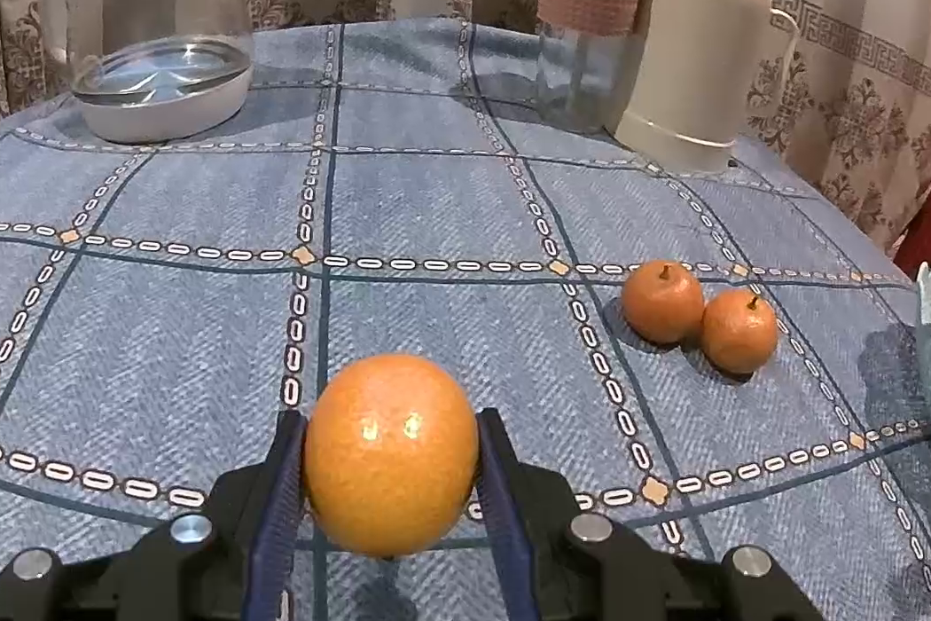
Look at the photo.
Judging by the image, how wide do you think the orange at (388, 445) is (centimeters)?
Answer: around 3.5 centimeters
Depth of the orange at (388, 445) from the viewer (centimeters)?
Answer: around 9.9 centimeters
